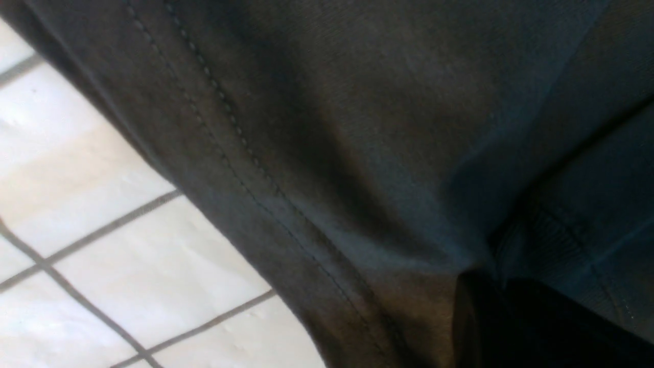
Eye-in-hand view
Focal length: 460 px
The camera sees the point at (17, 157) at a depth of 104 mm.
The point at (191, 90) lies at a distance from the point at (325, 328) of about 71 mm.
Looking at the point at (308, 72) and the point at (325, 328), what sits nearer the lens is the point at (308, 72).
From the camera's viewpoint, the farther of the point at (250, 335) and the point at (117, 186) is the point at (250, 335).
